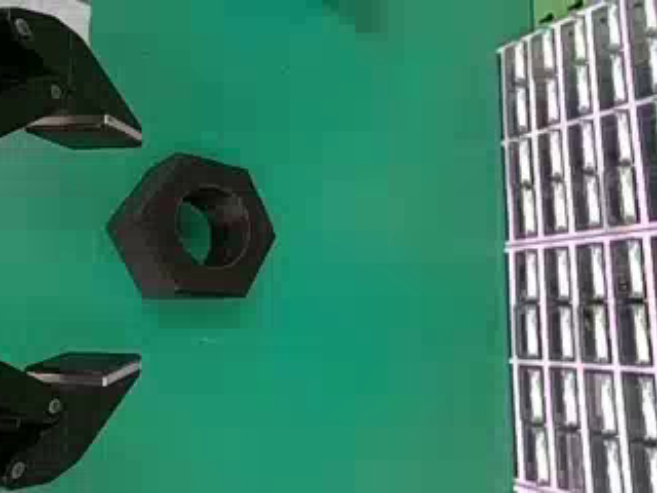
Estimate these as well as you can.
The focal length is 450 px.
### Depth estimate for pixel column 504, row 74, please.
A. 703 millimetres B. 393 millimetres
A

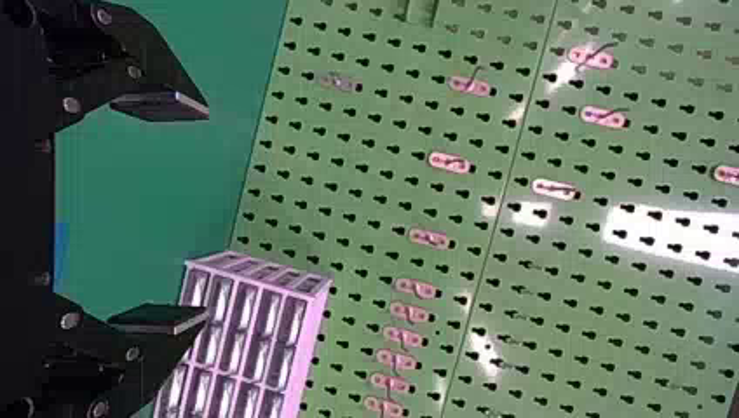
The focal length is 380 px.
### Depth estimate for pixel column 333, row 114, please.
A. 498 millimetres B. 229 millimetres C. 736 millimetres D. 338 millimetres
C

